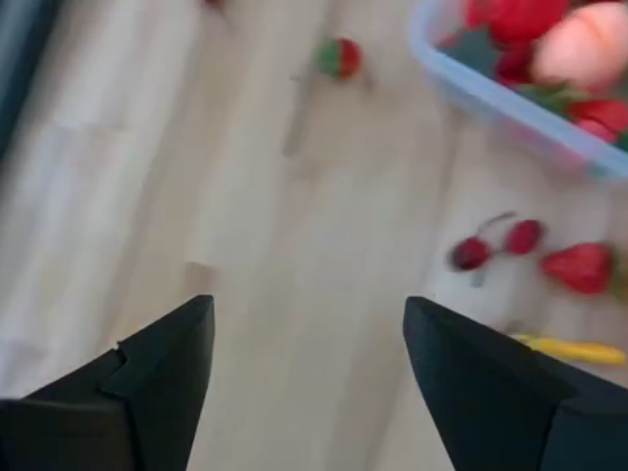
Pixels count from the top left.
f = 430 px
Was the camera aimed too far right to have the berry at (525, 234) centred?
No

From the camera's view, does the berry add to the count of things on the gripper's left side?
No

